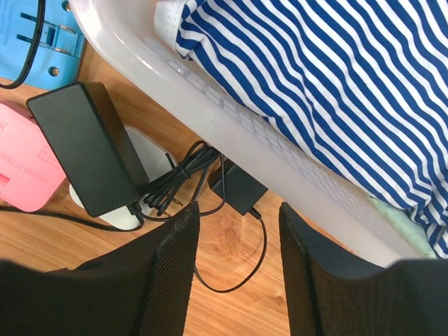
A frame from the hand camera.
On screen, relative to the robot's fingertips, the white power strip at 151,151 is higher.
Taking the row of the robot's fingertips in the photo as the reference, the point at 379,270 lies below it.
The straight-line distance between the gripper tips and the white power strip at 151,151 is 3.7 in.
